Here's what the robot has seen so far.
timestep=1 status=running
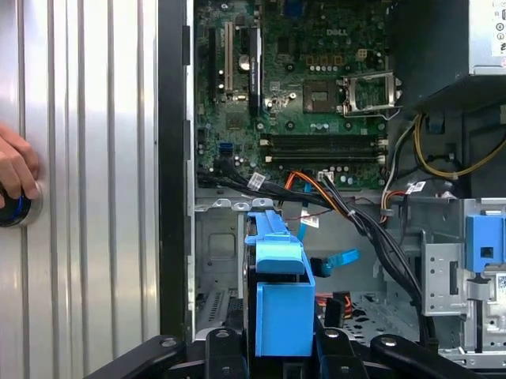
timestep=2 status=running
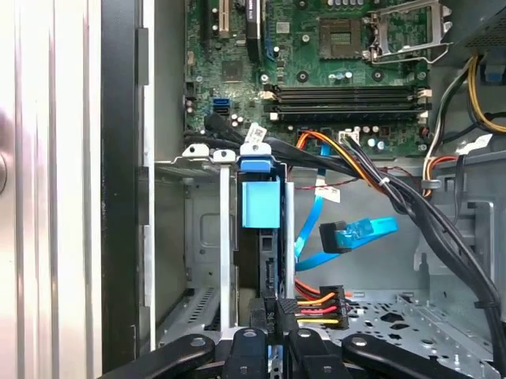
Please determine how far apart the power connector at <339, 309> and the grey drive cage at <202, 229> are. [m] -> 0.190
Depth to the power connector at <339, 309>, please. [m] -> 0.177
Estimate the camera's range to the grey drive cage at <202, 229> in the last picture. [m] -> 0.335
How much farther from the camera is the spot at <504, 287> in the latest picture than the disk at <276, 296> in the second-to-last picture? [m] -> 0.062
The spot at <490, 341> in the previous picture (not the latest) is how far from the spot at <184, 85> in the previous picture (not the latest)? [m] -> 0.331
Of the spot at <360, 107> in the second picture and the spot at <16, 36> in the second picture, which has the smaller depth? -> spot at <360, 107> in the second picture
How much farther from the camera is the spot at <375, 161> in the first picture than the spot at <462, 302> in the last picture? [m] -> 0.138
